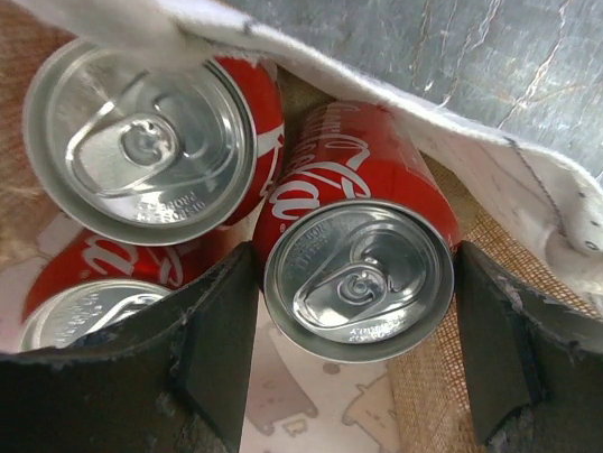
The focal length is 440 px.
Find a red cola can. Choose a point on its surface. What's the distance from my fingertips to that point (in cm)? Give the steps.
Where the fingertips would meet: at (358, 250), depth ≈ 14.9 cm
Red cola can: at (356, 238), depth ≈ 12.0 cm
Ahead = object depth − fingertip depth = 12.0 − 14.9 = -2.9 cm
Right of the fingertips ≈ 0.0 cm
Down from the fingertips ≈ -0.7 cm
Straight-line distance = √(ahead² + right² + down²) = √((-2.9)² + 0.0² + (-0.7)²) = 3.0 cm
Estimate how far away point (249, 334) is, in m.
0.123
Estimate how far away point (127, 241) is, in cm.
11.3
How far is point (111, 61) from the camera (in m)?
0.097
